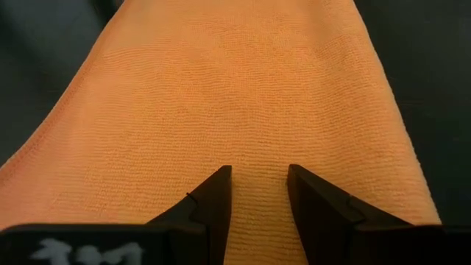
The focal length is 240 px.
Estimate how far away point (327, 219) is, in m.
0.07
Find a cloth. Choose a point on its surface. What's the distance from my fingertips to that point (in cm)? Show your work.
Where the fingertips would meet: at (259, 174), depth ~ 10.9 cm
Cloth: at (239, 83), depth ~ 14.5 cm
Ahead = object depth - fingertip depth = 14.5 - 10.9 = 3.6 cm
Right of the fingertips ~ -0.9 cm
Down from the fingertips ~ -4.9 cm
Straight-line distance = sqrt(ahead**2 + right**2 + down**2) = sqrt(3.6**2 + (-0.9)**2 + (-4.9)**2) = 6.1 cm
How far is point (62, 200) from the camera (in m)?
0.12
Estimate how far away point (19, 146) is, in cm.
14.7
